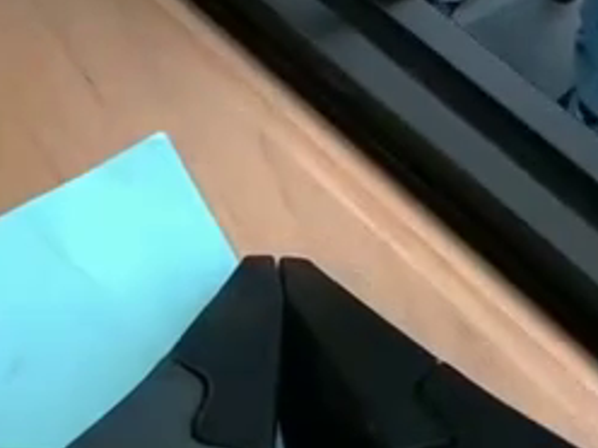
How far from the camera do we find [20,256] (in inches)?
3.80

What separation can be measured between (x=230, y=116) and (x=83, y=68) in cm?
2.1

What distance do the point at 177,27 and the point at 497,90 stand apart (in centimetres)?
4.6

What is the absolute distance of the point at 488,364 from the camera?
0.345 ft

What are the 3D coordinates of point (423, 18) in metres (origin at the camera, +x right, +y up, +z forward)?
(0.018, 0.030, 0.115)

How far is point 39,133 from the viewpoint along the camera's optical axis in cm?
9.7

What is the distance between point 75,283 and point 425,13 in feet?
0.207

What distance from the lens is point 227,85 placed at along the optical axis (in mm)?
105

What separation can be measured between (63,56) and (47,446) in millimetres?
51

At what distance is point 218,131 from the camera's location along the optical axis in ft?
0.334

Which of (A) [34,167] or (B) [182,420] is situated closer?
(B) [182,420]

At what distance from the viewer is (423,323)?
0.103 metres

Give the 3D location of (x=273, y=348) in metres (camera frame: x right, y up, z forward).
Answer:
(-0.003, -0.012, 0.081)

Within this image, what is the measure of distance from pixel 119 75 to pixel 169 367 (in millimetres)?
45

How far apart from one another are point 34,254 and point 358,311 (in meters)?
0.041

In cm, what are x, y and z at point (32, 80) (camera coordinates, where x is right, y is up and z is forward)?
(-3.5, 1.9, 9.9)

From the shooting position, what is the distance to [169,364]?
0.074 meters

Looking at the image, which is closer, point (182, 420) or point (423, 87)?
point (182, 420)

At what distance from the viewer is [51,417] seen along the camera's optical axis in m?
0.097

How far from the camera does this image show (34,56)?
0.327ft

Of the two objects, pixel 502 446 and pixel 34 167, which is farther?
pixel 34 167
